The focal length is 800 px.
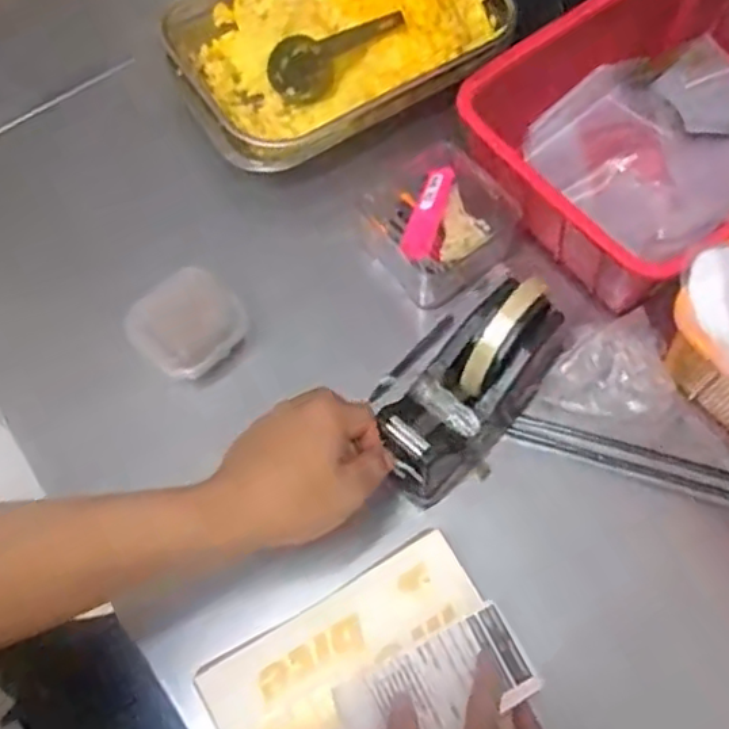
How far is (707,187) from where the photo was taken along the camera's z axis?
66.7 centimetres

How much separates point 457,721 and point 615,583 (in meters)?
0.169

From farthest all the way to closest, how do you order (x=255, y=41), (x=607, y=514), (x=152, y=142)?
(x=152, y=142) → (x=255, y=41) → (x=607, y=514)

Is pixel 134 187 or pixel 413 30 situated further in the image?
pixel 134 187

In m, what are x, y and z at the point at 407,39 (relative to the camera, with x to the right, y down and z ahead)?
(0.037, -0.282, 0.677)

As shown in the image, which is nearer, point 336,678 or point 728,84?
point 336,678

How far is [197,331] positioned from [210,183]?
33.1 cm

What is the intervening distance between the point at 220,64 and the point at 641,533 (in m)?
0.544

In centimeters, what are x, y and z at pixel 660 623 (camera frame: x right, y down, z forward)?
(20.3, 17.7, 55.6)

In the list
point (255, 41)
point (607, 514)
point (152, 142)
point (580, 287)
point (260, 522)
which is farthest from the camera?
point (152, 142)

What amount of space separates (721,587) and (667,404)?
130 millimetres

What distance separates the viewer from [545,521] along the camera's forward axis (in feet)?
1.898

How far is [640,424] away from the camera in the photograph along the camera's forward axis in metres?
0.589

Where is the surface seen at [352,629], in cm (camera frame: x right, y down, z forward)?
(-0.7, 15.8, 48.6)

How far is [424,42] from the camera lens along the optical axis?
2.213 ft

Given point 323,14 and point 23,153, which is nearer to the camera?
point 323,14

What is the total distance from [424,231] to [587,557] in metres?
0.266

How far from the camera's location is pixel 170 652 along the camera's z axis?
527 millimetres

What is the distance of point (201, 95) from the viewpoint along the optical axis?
0.688 metres

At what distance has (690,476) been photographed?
0.561m

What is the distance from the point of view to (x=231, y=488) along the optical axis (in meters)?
0.436

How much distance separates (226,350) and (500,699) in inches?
11.94

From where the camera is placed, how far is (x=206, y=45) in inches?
29.15
